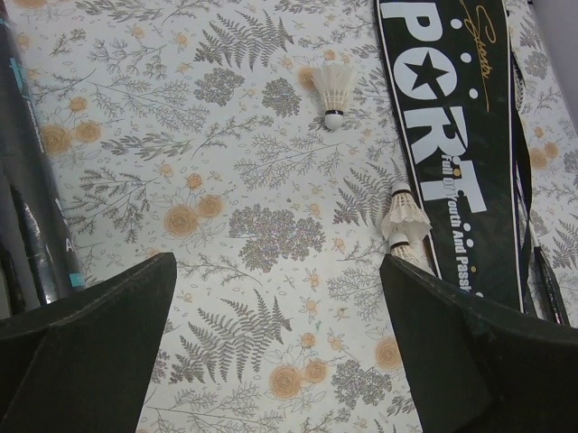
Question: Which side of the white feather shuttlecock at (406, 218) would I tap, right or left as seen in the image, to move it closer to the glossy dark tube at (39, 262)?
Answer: right

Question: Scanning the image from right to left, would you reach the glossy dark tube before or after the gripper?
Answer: after

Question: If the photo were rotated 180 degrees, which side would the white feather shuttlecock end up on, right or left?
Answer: left

